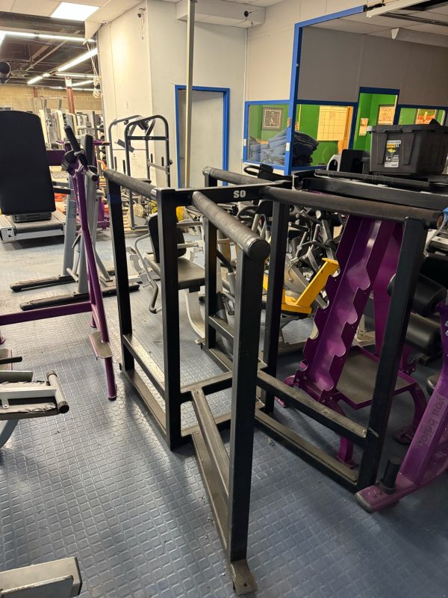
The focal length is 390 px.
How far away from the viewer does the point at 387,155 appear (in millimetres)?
2160

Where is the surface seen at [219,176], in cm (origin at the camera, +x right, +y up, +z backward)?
(-3, 68, -216)

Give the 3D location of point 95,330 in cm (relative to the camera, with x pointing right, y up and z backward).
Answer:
(-102, -25, -309)

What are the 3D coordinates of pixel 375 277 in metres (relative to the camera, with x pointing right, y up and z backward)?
(0.76, 0.11, -1.95)

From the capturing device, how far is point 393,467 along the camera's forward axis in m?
1.56

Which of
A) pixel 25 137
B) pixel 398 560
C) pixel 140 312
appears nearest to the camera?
pixel 398 560

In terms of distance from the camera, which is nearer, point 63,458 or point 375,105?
point 63,458

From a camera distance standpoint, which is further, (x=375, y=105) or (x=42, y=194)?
(x=375, y=105)

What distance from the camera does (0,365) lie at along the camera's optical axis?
6.88ft

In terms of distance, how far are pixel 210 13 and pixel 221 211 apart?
6.13 metres

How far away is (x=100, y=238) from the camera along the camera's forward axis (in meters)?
5.43

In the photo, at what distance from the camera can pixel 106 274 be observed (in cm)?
392

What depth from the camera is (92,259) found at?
2.27m

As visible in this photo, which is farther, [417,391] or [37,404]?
[417,391]

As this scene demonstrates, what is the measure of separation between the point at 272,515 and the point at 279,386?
546mm

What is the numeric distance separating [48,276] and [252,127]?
484cm

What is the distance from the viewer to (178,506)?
1.65 meters

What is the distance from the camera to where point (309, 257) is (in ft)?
9.69

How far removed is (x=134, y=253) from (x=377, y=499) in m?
2.52

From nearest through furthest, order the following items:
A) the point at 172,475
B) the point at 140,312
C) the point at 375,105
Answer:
the point at 172,475 → the point at 140,312 → the point at 375,105

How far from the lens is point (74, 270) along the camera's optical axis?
3859mm

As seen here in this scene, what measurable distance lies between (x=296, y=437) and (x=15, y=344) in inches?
83.8

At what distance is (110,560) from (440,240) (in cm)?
272
